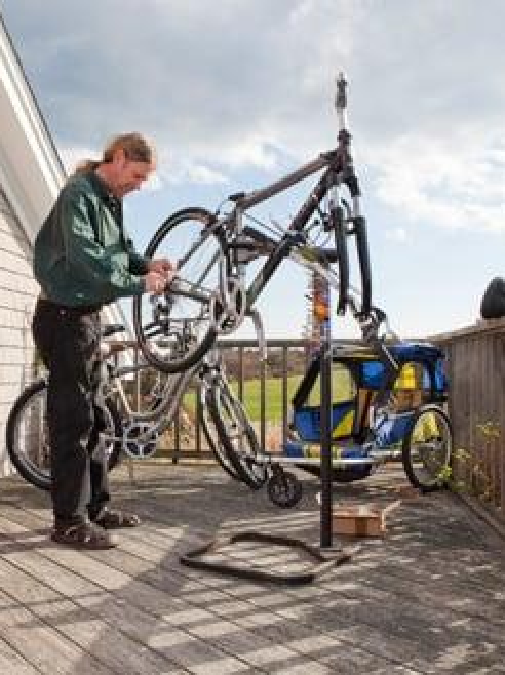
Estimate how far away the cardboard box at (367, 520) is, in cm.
315.6
